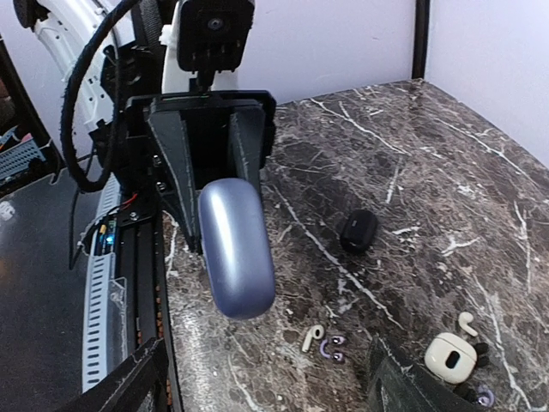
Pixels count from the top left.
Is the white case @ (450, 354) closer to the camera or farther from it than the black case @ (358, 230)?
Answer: closer
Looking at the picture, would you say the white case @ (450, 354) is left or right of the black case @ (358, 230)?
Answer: right
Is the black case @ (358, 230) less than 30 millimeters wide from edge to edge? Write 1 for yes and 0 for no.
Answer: 0
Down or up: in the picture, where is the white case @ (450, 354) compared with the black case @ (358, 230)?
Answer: down
